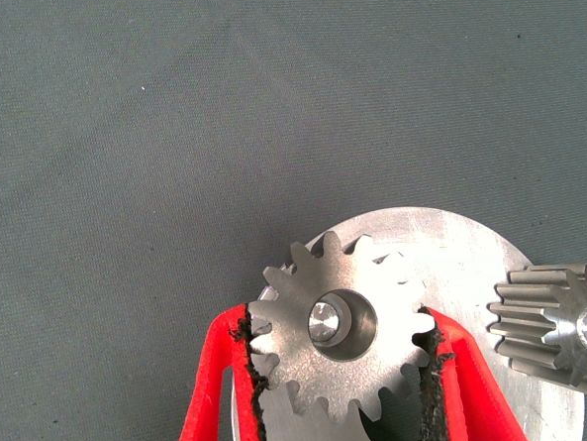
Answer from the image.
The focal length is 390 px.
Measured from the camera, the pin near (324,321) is 92mm away.
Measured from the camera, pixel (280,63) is 151mm away.
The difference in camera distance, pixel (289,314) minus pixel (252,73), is -66mm.
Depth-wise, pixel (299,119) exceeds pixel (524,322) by 21mm.
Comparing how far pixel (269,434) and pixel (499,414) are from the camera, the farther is pixel (269,434).
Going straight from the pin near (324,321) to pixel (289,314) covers 13mm.
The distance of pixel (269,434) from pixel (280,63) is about 132mm.
